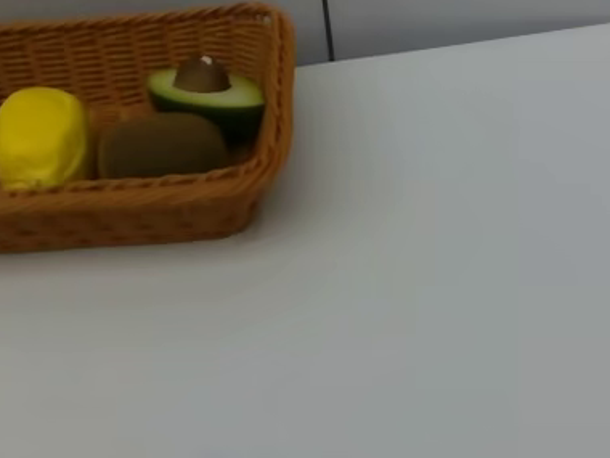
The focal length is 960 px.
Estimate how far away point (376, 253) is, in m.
0.578
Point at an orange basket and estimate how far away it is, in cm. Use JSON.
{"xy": [100, 58], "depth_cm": 69.6}
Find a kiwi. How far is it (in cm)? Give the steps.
Position in the image: (164, 143)
Edges: (98, 150), (221, 139)
Size in pixels = sqrt((221 - 98)^2 + (150 - 139)^2) = 123 px
Real size: about 7.5 cm
Depth = focal length * real size / size in pixels = 960 * 7.5 / 123 = 58.5 cm
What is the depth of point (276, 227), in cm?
60.4
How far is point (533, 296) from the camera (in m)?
0.539
